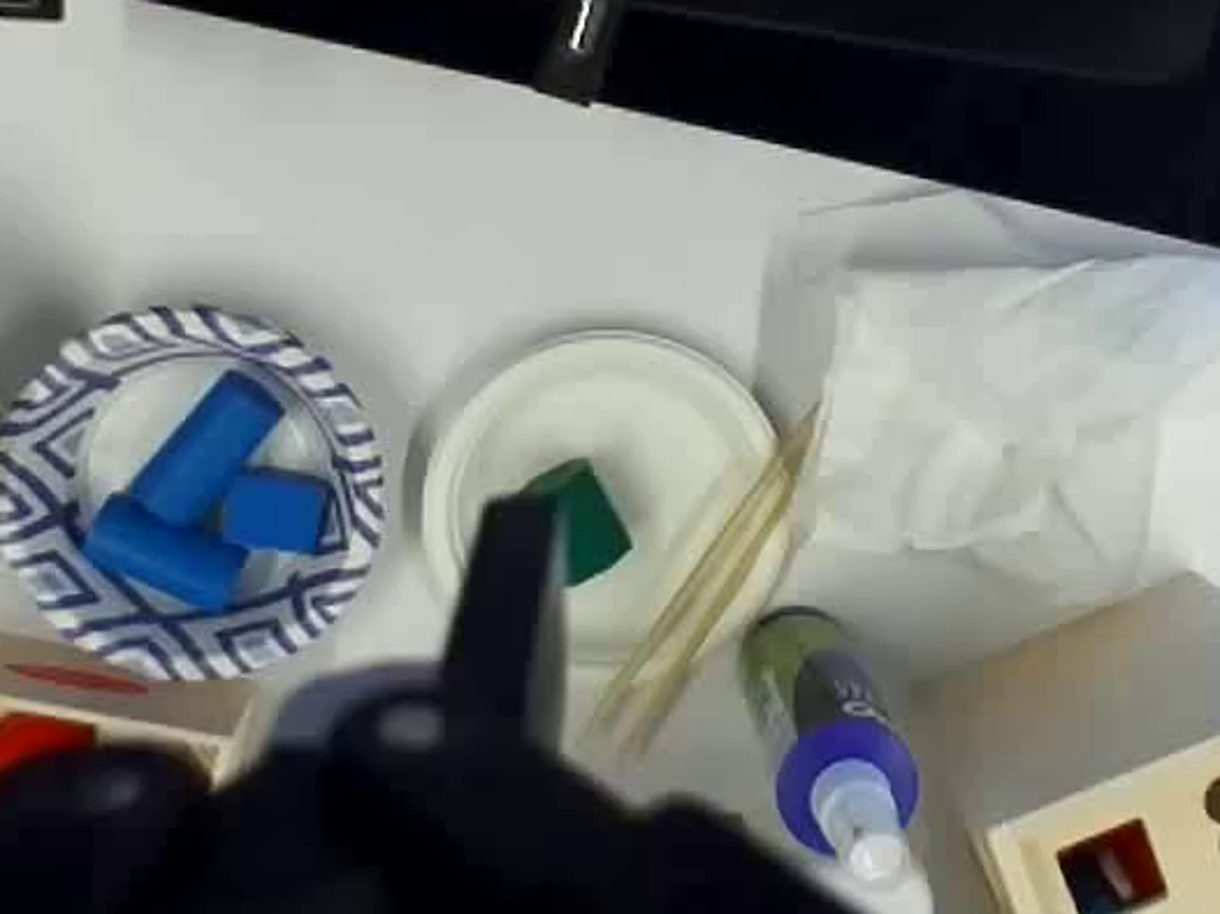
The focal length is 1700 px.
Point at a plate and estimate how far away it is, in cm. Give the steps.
Location: (103, 402)
Opposite edges: (56, 357), (326, 628)
Span in the image = sqrt((326 - 56)**2 + (628 - 357)**2) = 383 px
True span ~ 15.7 cm
Depth = focal length * true span / span in the image = 1700 * 15.7 / 383 = 69.7 cm
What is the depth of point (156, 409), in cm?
68.3
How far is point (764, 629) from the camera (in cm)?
74.2
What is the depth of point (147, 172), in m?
0.684
